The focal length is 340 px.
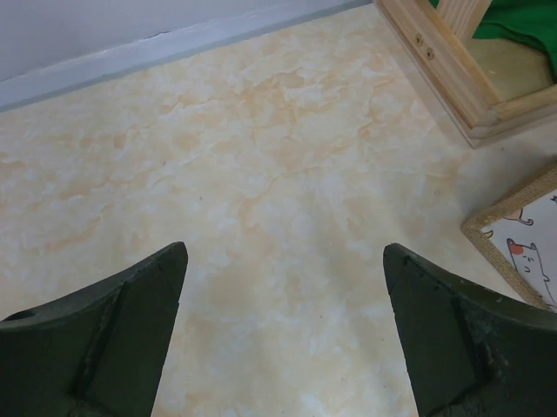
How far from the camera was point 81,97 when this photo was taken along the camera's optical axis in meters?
0.39

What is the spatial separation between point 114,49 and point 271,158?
24.8cm

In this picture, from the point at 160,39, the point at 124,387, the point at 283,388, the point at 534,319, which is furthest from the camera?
the point at 160,39

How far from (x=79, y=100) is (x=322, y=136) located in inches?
11.14

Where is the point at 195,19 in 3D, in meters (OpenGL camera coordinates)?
(-0.107, 0.233, -0.413)

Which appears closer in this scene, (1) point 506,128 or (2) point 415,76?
(1) point 506,128

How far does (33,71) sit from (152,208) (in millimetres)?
242

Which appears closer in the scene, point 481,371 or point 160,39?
point 481,371

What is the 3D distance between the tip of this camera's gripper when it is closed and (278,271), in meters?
0.16

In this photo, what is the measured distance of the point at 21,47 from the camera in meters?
0.37

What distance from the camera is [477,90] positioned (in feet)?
1.02

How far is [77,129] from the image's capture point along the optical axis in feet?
1.23

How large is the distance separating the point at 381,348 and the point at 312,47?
1.106 ft

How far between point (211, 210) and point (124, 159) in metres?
0.11

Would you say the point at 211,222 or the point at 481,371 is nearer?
the point at 481,371

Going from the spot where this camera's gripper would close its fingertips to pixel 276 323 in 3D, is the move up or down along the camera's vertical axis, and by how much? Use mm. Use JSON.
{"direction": "down", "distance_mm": 79}

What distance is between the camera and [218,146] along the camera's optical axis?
35.8cm

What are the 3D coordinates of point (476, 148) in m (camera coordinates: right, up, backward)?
(0.198, 0.061, -0.344)

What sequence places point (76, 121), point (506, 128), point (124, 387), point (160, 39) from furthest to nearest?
point (160, 39) > point (76, 121) > point (506, 128) > point (124, 387)

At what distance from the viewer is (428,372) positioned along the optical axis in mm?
103

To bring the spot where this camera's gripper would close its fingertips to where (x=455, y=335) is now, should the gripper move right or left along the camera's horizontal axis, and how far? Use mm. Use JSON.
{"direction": "right", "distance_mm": 43}

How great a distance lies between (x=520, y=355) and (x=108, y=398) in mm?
94

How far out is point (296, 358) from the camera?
0.28 metres

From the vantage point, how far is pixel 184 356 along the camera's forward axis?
0.927ft

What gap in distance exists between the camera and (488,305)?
82 millimetres

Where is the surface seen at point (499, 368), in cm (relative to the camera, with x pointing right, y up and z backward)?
(4.4, -3.3, -6.9)

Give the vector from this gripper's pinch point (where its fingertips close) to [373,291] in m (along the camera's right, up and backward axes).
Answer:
(0.078, -0.053, -0.147)
